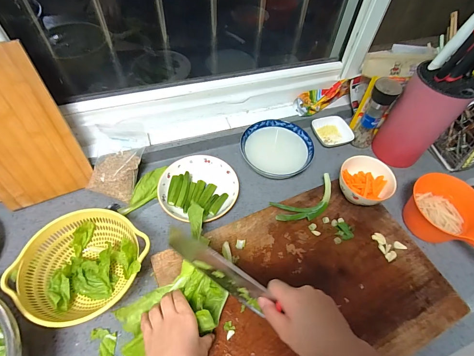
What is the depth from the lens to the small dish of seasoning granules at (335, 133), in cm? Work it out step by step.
Edge pixels: (313, 131), (353, 131)
Actual size across the line of sight: about 10.9 cm
Size in pixels = 353 - 313 = 40 px
Focal length: about 270 px
Depth = focal length * actual size / size in pixels = 270 * 10.9 / 40 = 73.6 cm
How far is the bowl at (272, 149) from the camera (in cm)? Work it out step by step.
Edge pixels: (240, 148), (314, 148)
Actual size across the line of sight: about 18.8 cm
Size in pixels = 314 - 240 = 74 px
Depth = focal length * actual size / size in pixels = 270 * 18.8 / 74 = 68.6 cm
